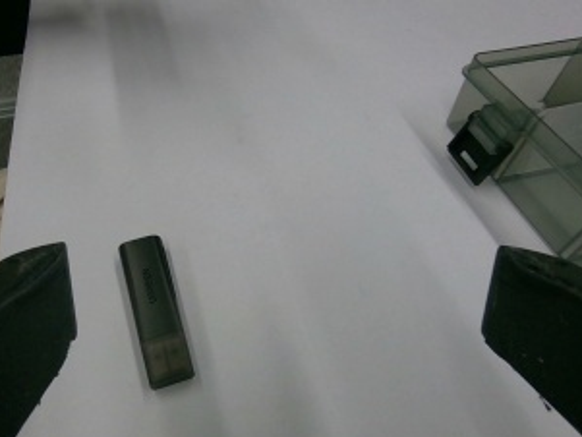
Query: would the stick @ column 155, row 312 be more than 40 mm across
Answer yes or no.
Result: no
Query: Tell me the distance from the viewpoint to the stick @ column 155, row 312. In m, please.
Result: approximately 0.160 m
